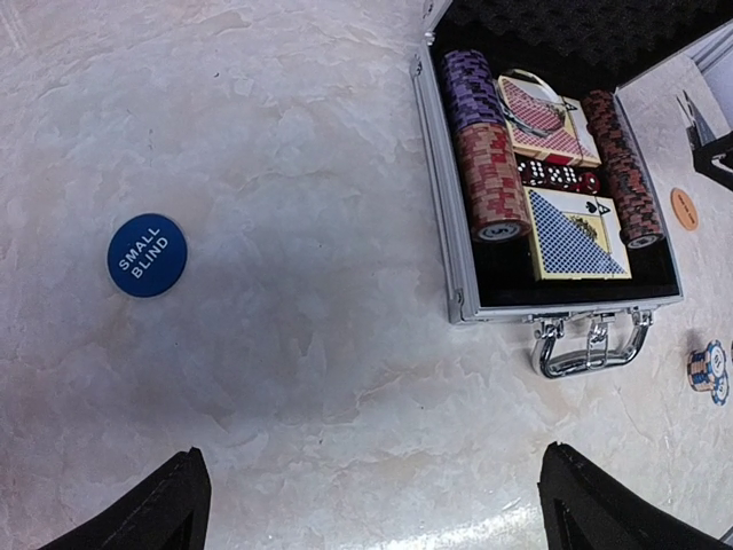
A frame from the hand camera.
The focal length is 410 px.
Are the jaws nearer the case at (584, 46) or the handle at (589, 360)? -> the handle
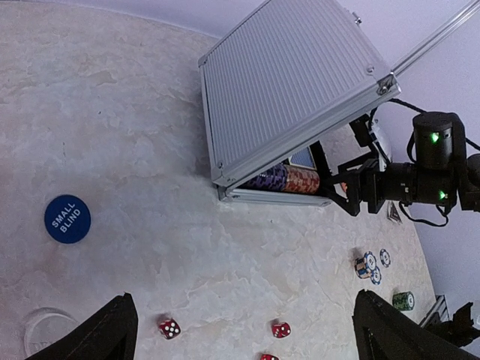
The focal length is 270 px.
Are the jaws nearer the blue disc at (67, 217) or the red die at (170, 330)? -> the red die
